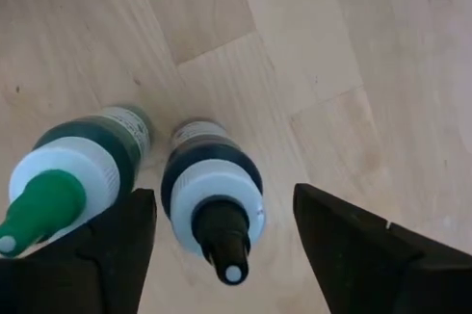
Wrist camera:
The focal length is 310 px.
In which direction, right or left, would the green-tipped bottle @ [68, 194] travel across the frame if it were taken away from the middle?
Left
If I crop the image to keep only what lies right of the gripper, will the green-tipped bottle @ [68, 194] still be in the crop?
No
